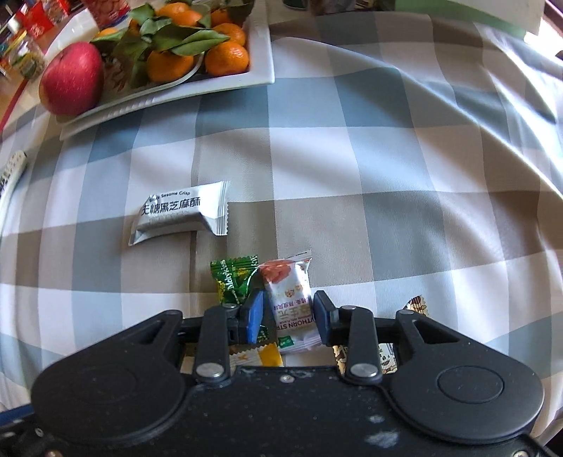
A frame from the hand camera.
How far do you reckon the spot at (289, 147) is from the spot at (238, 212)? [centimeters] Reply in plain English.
The spot at (289, 147) and the spot at (238, 212) are 6.3 centimetres apart.
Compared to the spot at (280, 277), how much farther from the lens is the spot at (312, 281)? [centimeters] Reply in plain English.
Behind the spot at (280, 277), at a greater camera distance, sits the spot at (312, 281), by 3.4 centimetres.
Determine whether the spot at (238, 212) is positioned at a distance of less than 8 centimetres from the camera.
No
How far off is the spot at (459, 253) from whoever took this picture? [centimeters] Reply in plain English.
The distance from the camera to the spot at (459, 253) is 17.0 centimetres.
